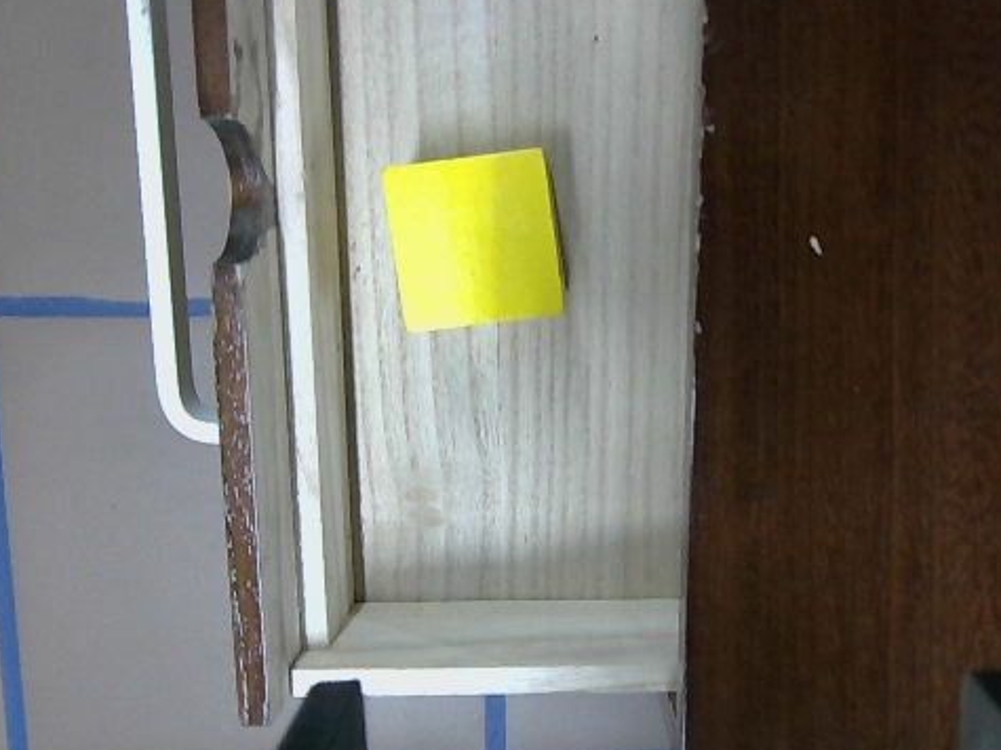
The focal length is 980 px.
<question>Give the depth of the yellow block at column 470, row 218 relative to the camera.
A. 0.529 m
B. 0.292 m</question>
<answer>B. 0.292 m</answer>
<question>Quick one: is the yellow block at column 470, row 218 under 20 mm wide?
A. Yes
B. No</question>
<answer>B. No</answer>
